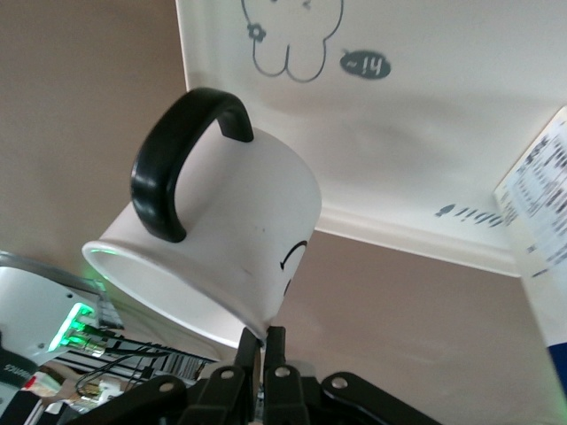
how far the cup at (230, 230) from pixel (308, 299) Best guess: 30.0 cm.
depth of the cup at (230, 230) It's about 13.1 cm away.
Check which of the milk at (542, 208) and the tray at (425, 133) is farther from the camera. The tray, I'd say.
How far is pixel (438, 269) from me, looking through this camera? 31.5 cm or so.
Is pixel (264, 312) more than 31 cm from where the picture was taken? No
